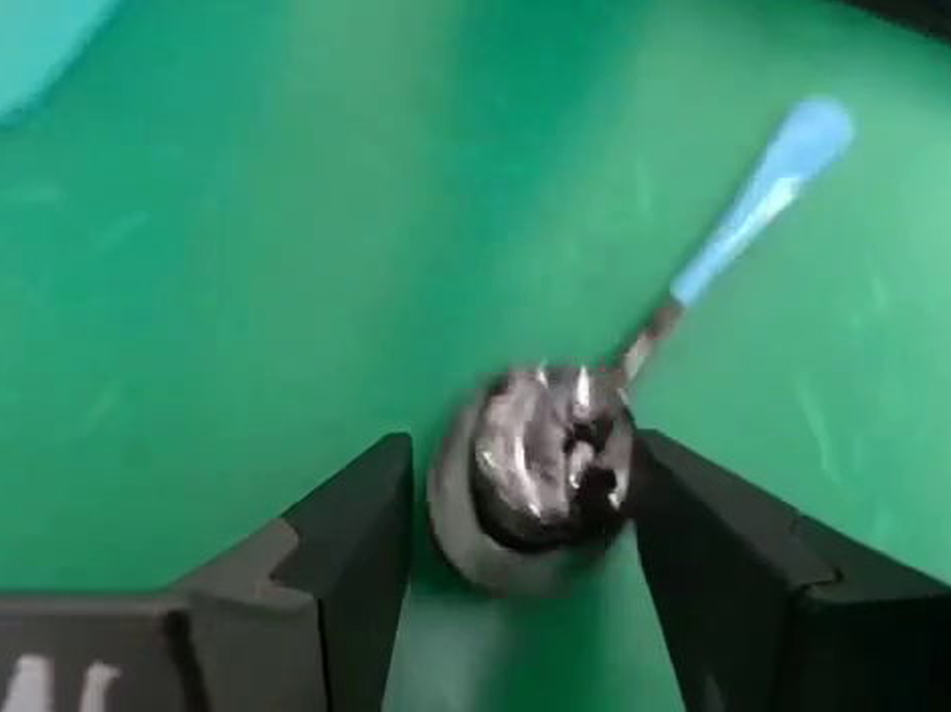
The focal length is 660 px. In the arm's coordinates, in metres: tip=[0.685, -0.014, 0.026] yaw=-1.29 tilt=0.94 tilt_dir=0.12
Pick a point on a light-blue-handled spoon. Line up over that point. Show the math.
Light-blue-handled spoon: pixel (717, 257)
Spot straight below the gripper: (514, 463)
Offset right in the picture: about 0.052 m
Offset up in the picture: about 0.056 m
Picture right, in the arm's axes = (cos(yaw), sin(yaw)) = (cos(-1.29), sin(-1.29)) = (0.277, -0.961)
Picture up, in the arm's axes = (-sin(yaw), cos(yaw)) = (0.961, 0.277)
Move = offset right * picture right + offset up * picture up = 0.052 * (0.277, -0.961) + 0.056 * (0.961, 0.277) = (0.068, -0.034) m
Target = tip + move = (0.685, -0.014) + (0.068, -0.034) = (0.753, -0.048) m
Distance to move = sqrt(0.068^2 + (-0.034)^2) = 0.076 m
Lined up before the move (within 0.02 m)? 0.076 >= 0.02, so no
